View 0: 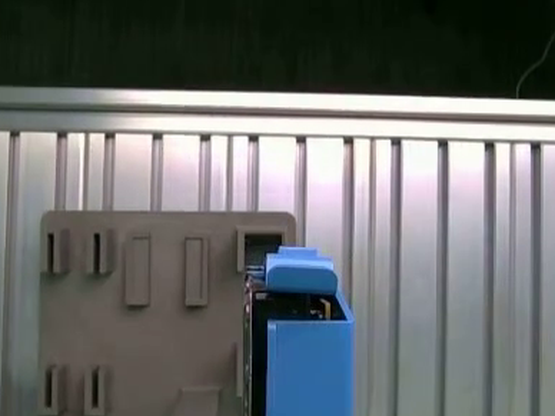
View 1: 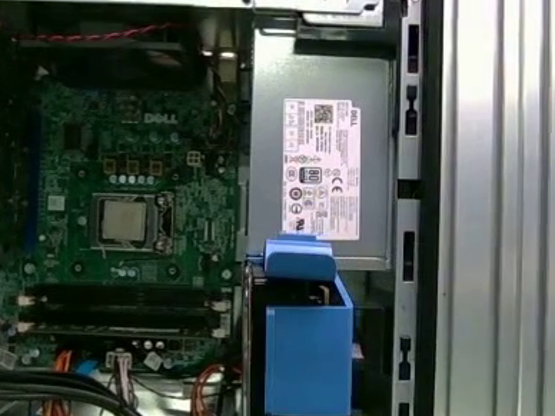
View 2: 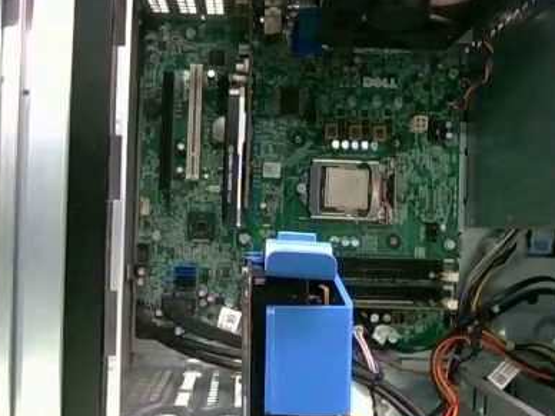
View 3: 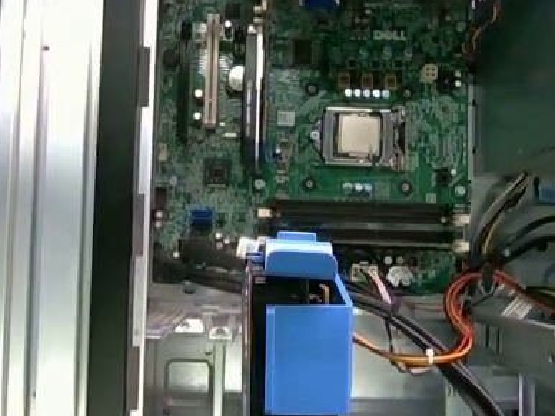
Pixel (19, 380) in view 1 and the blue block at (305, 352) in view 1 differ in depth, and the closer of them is the blue block at (305, 352) in view 1.
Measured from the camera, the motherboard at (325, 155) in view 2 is 43 cm away.
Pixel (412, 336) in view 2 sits 43 cm from the camera.
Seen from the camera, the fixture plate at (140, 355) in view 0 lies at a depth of 44 cm.
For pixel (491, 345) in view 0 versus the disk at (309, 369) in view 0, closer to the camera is the disk at (309, 369) in view 0.
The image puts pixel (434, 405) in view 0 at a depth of 47 cm.
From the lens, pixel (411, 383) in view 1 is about 30 cm away.
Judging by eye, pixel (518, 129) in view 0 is 48 cm from the camera.
